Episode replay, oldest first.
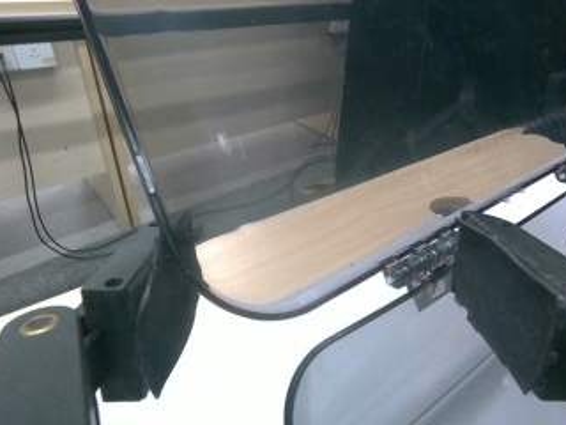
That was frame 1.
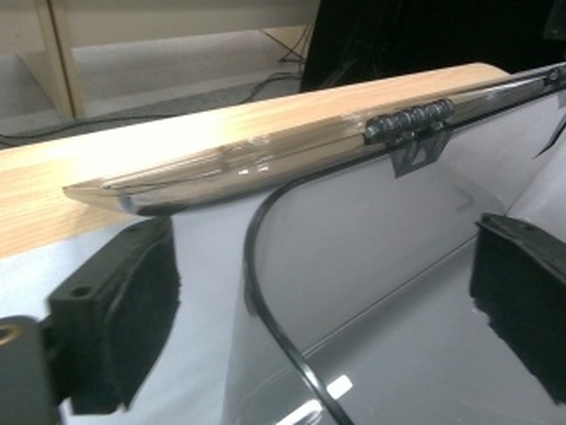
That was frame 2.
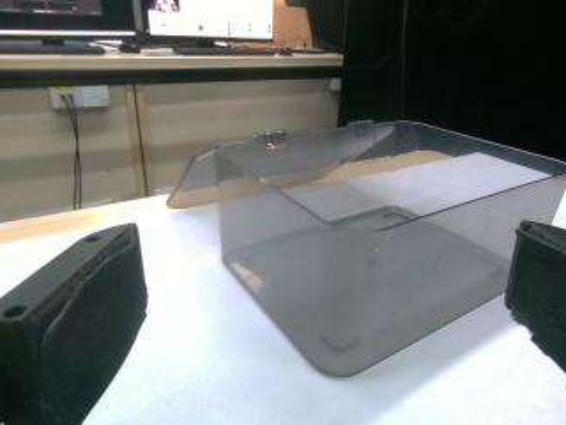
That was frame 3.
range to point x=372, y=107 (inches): 57.7
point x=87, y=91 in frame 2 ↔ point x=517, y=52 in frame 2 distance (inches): 55.5
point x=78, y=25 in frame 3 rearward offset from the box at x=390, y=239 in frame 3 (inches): 50.2
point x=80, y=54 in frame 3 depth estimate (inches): 52.6
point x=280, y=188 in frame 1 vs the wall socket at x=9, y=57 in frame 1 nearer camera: point x=280, y=188 in frame 1
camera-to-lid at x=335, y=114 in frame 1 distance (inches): 7.4
